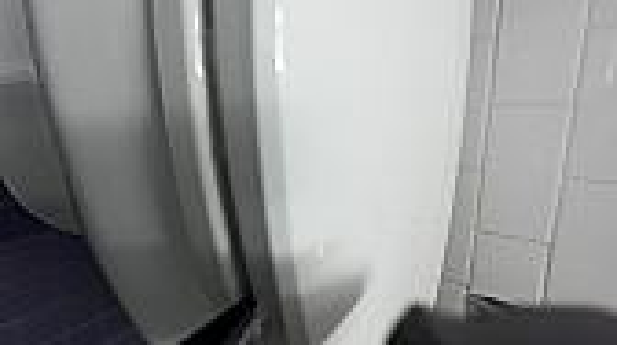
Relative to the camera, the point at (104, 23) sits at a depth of 10.0cm.
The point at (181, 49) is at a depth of 8.8cm.
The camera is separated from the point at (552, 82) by 44.4cm.
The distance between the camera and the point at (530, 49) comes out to 45.7cm.
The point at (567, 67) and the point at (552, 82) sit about 2.3cm from each other.
